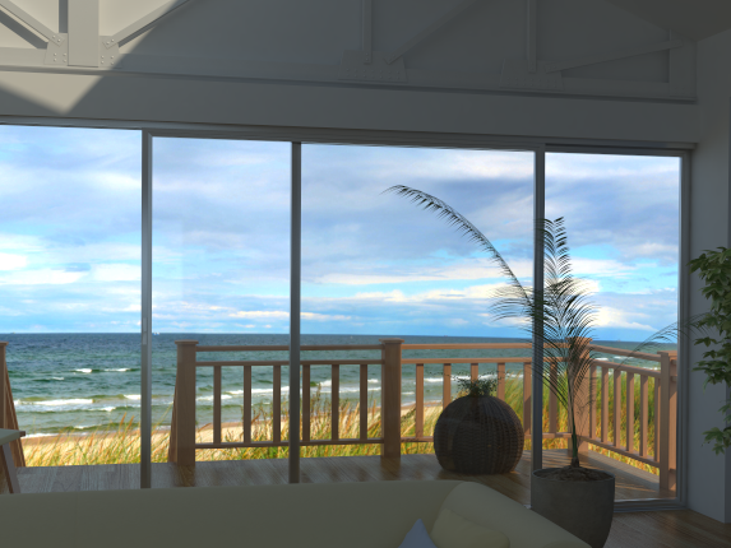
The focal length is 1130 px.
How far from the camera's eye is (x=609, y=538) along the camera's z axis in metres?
5.43

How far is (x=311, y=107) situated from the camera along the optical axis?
5.61 m

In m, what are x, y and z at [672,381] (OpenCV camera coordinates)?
(1.69, 0.59, 6.15)

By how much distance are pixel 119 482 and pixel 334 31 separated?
3.06 metres

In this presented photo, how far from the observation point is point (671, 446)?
6.16 metres

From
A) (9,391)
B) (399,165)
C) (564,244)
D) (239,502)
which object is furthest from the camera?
(9,391)

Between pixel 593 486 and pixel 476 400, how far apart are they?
1.05m

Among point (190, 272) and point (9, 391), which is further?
point (9, 391)

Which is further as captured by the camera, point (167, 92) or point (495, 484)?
point (495, 484)

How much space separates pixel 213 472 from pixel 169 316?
31.4 inches

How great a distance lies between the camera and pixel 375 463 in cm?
575

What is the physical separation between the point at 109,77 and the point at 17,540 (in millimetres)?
2888

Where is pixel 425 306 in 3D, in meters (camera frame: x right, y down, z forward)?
(0.31, 0.17, 5.80)

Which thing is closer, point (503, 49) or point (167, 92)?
point (167, 92)

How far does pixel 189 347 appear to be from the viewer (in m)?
5.56

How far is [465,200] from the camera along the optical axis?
19.2 ft

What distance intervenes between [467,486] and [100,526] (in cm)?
106

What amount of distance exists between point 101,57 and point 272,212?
1.09 meters

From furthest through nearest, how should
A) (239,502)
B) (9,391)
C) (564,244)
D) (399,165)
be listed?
(9,391), (399,165), (564,244), (239,502)

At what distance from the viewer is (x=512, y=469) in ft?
19.4

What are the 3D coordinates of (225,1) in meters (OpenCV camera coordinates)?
(-0.69, -1.34, 5.61)

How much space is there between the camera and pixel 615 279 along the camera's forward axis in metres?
6.08

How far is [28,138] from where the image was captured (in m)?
11.7
